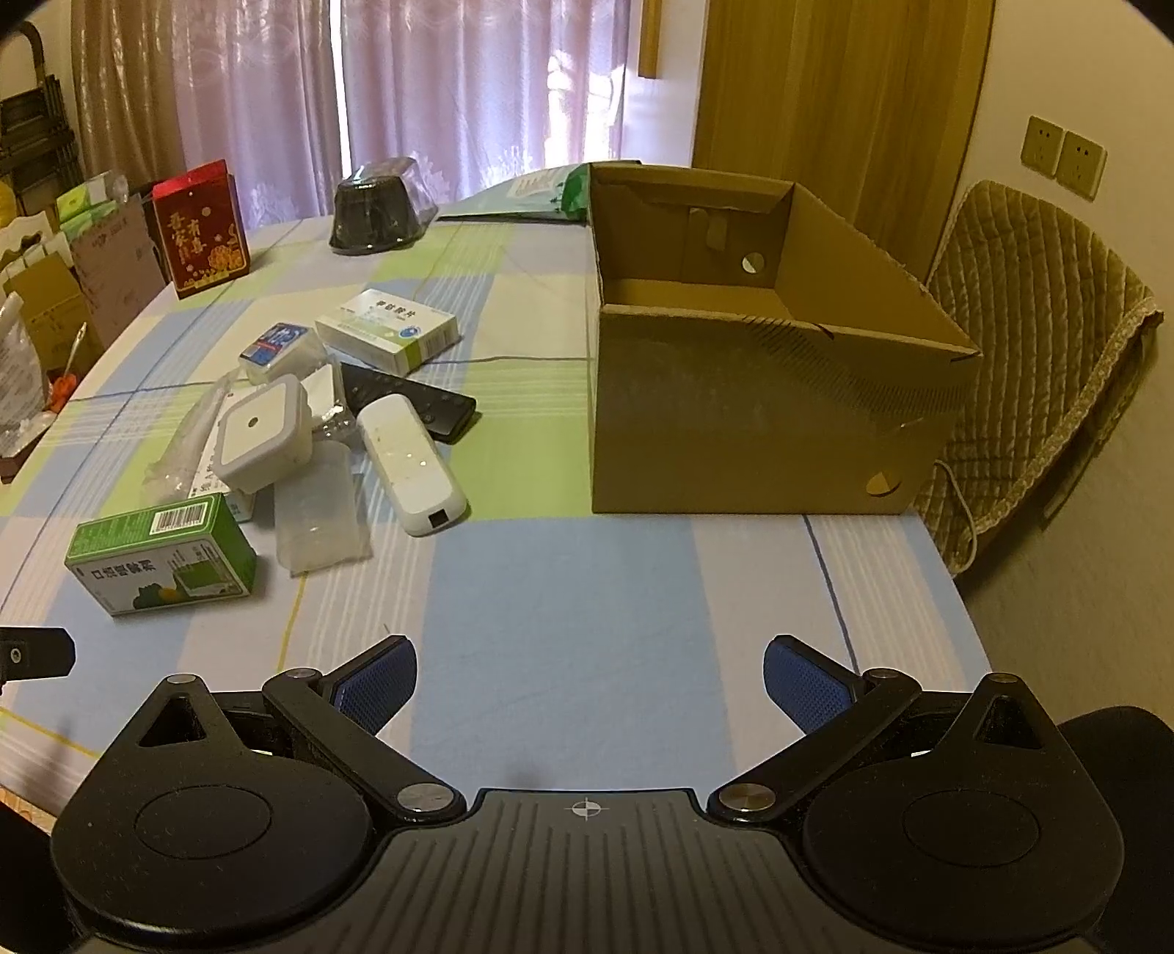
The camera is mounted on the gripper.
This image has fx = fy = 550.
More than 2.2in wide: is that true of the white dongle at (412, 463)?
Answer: nope
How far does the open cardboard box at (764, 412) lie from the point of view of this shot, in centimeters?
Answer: 26.3cm
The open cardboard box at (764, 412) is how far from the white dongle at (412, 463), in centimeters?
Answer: 20.1cm
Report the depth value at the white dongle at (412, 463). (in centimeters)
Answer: 31.6cm
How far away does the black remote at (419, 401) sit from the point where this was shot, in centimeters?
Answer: 36.7cm
